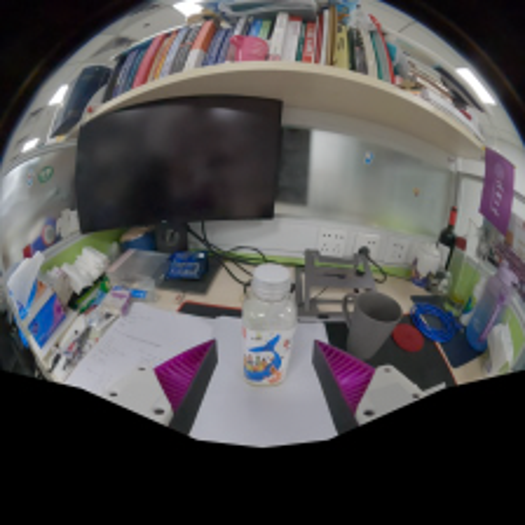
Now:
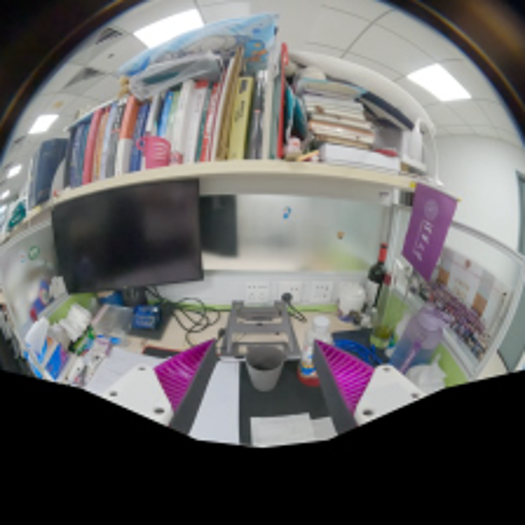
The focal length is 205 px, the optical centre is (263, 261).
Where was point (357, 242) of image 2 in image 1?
[429, 204]
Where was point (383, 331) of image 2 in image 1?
[457, 297]
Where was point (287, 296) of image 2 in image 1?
[364, 250]
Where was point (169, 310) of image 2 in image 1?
[218, 260]
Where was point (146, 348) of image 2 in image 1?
[183, 304]
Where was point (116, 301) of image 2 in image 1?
[145, 246]
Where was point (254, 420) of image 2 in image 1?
hidden
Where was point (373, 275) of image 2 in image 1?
[445, 238]
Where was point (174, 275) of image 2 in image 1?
[236, 208]
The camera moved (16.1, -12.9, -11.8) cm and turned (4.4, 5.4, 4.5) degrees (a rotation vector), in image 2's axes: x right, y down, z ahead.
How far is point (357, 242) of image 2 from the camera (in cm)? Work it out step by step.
Same point in image 1: (429, 204)
Lens distortion: too large to triangulate
Estimated depth ≈ 68.2 cm
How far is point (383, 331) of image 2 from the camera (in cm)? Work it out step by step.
Same point in image 1: (457, 297)
Lens distortion: too large to triangulate
Estimated depth ≈ 51.9 cm
